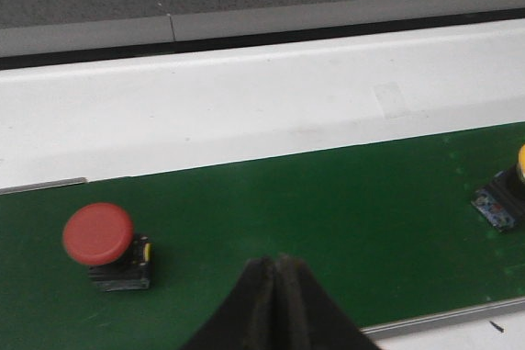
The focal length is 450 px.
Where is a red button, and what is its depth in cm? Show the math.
Position in the image: (98, 233)
Edges: (76, 212), (119, 255)
Size in pixels = sqrt((119 - 76)**2 + (255 - 212)**2) = 61 px
Real size ~ 3.8 cm
Distance = focal length * real size / size in pixels = 450 * 3.8 / 61 = 28.0 cm
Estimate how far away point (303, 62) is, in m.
0.509
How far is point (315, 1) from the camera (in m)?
0.479
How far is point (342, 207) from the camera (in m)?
0.352
